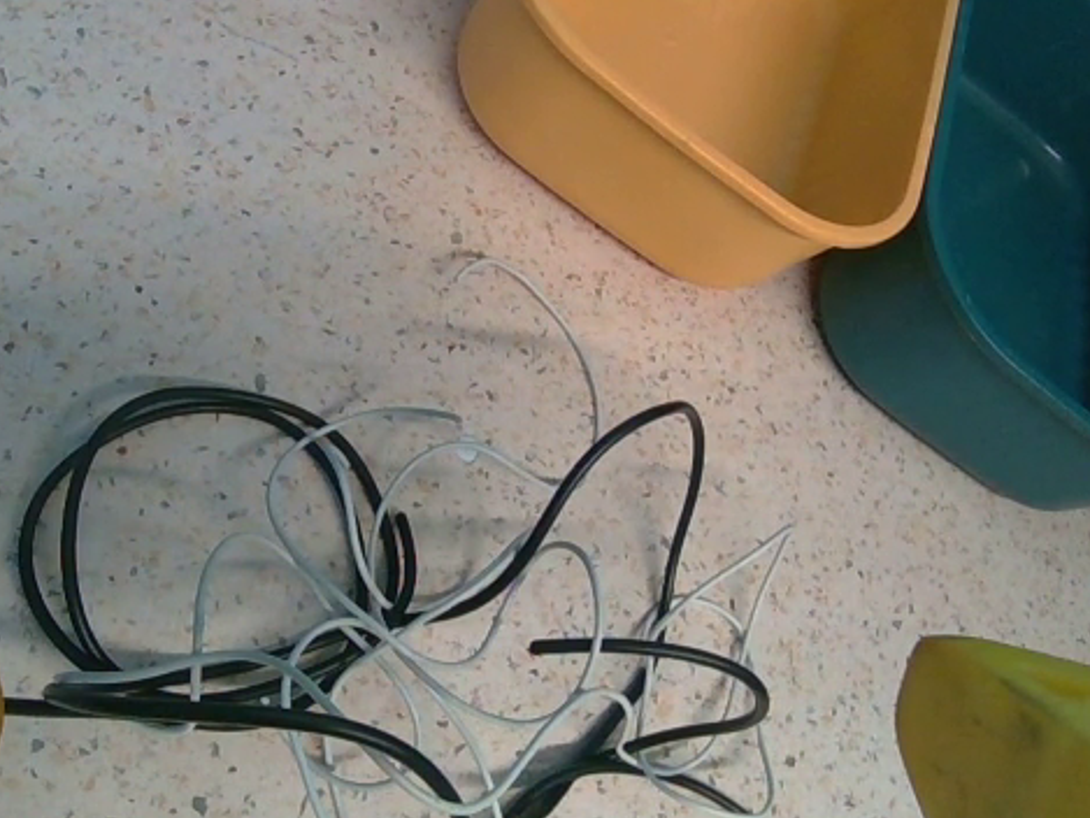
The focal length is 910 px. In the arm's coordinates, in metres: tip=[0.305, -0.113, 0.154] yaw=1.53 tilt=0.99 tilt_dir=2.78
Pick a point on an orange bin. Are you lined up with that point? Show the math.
Orange bin: pixel (707, 31)
Going straight down, the gripper lands at: (208, 729)
Gap right in the picture ≈ 0.185 m
Gap up in the picture ≈ 0.283 m
Picture right, in the arm's axes = (cos(yaw), sin(yaw)) = (cos(1.53), sin(1.53)) = (0.041, 0.999)
Picture up, in the arm's axes = (-sin(yaw), cos(yaw)) = (-0.999, 0.041)
Move = gap right · picture right + gap up · picture up = 0.185 · (0.041, 0.999) + 0.283 · (-0.999, 0.041) = (-0.275, 0.196) m
New position = tip + move = (0.305, -0.113) + (-0.275, 0.196) = (0.030, 0.083) m
Distance to move = √((-0.275)² + 0.196²) = 0.338 m
Lined up (within 0.02 m)? 0.338 ≥ 0.02, so no
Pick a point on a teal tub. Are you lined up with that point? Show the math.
Teal tub: pixel (1019, 256)
Going straight down, the gripper lands at: (208, 729)
Gap right in the picture ≈ 0.355 m
Gap up in the picture ≈ 0.213 m
Picture right, in the arm's axes = (cos(yaw), sin(yaw)) = (cos(1.53), sin(1.53)) = (0.041, 0.999)
Picture up, in the arm's axes = (-sin(yaw), cos(yaw)) = (-0.999, 0.041)
Move = gap right · picture right + gap up · picture up = 0.355 · (0.041, 0.999) + 0.213 · (-0.999, 0.041) = (-0.198, 0.363) m
New position = tip + move = (0.305, -0.113) + (-0.198, 0.363) = (0.107, 0.250) m
Distance to move = √((-0.198)² + 0.363²) = 0.413 m
Lined up (within 0.02 m)? 0.413 ≥ 0.02, so no
